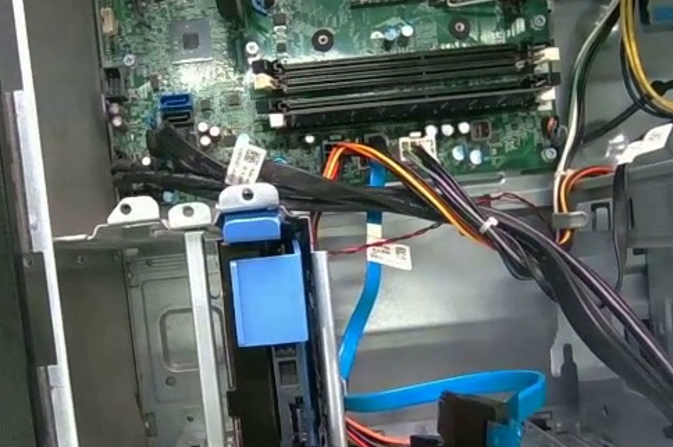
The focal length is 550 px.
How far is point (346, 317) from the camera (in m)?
0.325
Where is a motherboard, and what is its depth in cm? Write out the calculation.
Position in the image: (294, 46)
Endpoints: (102, 55), (556, 55)
Apparent size = 556 - 102 = 454 px
True size ≈ 24.1 cm
Distance = focal length * true size / apparent size = 550 * 24.1 / 454 = 29.2 cm
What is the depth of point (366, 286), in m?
0.255
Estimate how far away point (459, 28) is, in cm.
30.0
